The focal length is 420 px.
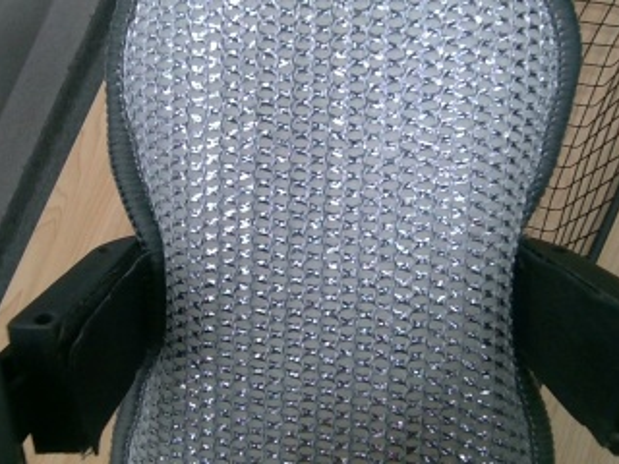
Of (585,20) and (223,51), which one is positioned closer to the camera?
(223,51)

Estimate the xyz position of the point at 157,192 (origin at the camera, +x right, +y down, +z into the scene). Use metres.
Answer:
(-0.029, -0.007, 0.078)

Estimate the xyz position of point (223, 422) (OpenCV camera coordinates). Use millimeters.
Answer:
(-17, 37, 80)

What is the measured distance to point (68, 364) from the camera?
59mm

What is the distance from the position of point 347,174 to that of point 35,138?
1.426m

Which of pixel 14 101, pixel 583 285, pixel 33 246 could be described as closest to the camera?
pixel 583 285

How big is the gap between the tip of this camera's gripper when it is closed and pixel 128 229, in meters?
0.269

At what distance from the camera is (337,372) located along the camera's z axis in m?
0.080

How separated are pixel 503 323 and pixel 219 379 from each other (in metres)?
0.056

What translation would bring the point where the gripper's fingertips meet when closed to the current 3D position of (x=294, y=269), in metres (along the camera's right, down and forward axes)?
(-0.004, -0.001, -0.036)

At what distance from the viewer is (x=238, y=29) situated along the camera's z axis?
0.074 metres

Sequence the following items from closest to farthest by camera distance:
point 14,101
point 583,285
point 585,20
1. point 583,285
2. point 585,20
3. point 14,101

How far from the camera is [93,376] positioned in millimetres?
65

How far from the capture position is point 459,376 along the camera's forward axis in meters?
0.082

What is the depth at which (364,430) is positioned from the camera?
8.1cm

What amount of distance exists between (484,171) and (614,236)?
214 millimetres

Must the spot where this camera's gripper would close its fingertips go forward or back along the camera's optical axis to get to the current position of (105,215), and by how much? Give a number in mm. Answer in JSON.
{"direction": "forward", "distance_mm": 231}

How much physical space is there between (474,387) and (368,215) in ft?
0.129

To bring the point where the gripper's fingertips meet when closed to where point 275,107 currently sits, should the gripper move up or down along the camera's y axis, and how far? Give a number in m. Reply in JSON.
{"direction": "up", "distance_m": 0.030}

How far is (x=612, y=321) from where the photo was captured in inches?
2.66

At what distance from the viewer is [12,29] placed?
1.290 metres

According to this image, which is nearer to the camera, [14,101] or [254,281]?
[254,281]

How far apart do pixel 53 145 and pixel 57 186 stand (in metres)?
0.997

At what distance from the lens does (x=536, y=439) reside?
3.34 inches

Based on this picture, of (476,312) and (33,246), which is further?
(33,246)

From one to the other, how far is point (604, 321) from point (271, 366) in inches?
2.19

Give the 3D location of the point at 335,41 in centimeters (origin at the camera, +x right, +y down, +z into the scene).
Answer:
(0.4, -3.4, 7.5)
